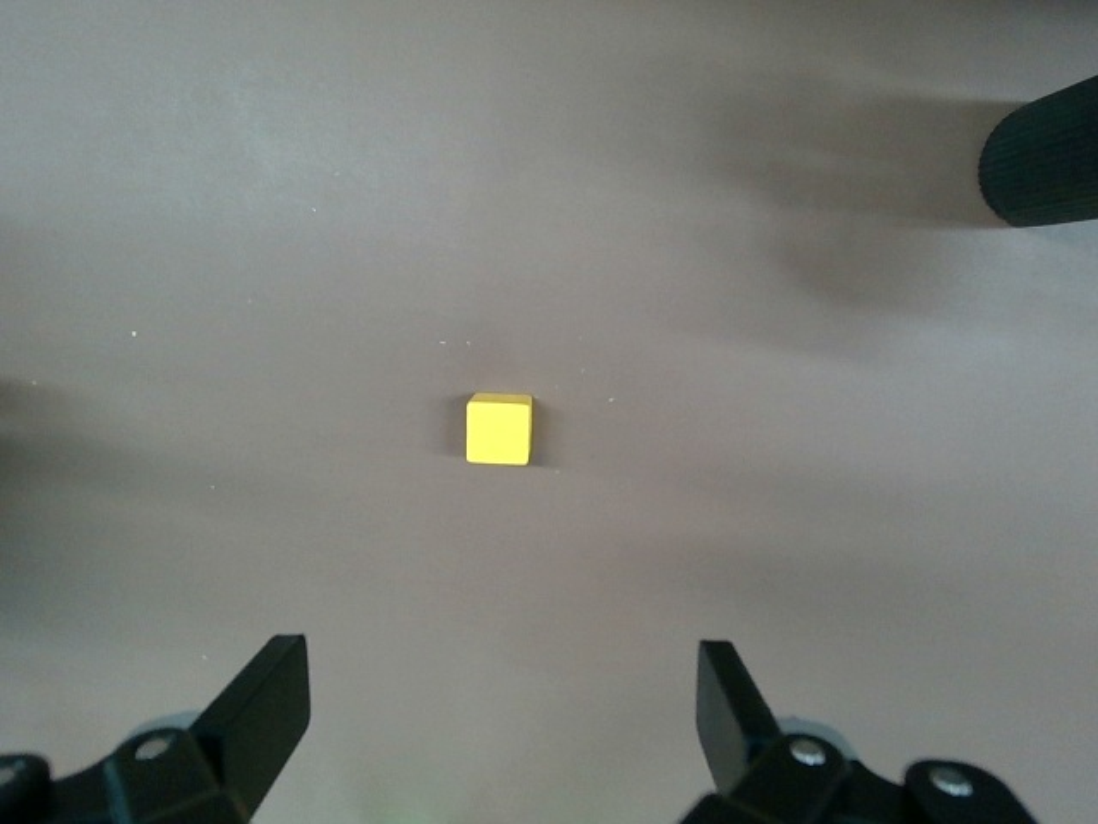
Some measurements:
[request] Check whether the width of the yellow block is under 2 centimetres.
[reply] No
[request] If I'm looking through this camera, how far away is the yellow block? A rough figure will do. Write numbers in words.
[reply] Fifty-two centimetres
